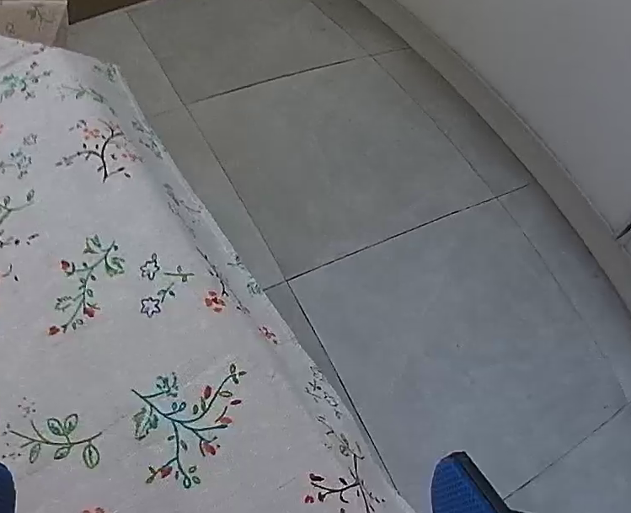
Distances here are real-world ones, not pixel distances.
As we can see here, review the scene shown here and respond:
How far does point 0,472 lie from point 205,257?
0.579 ft

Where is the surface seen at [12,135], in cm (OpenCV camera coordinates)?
(-17.8, -7.9, 27.0)

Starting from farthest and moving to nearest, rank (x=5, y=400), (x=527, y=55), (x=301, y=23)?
(x=301, y=23) > (x=527, y=55) > (x=5, y=400)

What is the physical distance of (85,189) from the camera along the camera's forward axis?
0.822 ft

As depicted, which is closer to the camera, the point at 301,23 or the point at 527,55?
the point at 527,55

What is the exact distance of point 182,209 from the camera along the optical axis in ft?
0.933

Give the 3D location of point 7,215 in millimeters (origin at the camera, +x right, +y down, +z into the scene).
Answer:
(-160, -26, 239)

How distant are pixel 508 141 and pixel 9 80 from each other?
60.1 cm

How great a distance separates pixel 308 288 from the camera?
0.538 meters

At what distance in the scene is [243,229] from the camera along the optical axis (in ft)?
1.866

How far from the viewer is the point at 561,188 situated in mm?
605

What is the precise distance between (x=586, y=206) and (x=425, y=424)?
33.0cm

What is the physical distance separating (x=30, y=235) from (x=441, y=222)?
1.537 ft

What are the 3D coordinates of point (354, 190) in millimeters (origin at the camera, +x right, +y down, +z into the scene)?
(46, -77, 610)

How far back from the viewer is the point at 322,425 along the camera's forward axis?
214 mm

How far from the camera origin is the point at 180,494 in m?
0.179

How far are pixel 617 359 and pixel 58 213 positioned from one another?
0.588 m

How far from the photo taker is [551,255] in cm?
59.6

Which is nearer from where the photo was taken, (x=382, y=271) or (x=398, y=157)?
(x=382, y=271)

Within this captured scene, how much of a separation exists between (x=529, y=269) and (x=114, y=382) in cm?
51.2

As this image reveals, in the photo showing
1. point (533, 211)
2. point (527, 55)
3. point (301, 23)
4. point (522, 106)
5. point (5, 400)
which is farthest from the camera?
point (301, 23)

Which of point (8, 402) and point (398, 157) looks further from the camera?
point (398, 157)

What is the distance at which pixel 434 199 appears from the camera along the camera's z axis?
618mm
